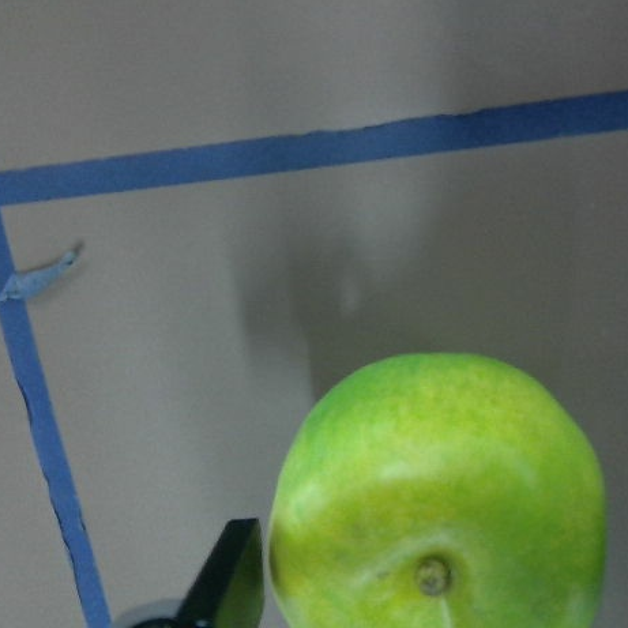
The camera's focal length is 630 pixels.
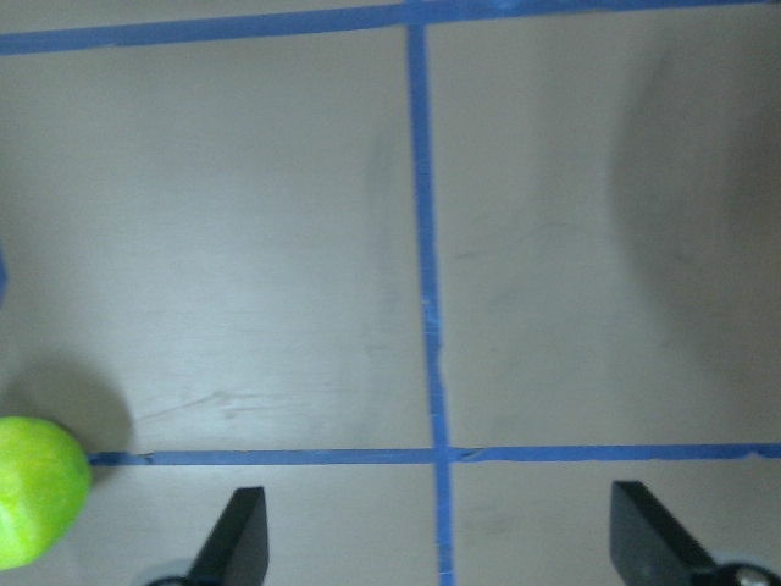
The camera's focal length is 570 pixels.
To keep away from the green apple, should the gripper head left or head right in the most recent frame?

right

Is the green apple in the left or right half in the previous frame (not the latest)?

right

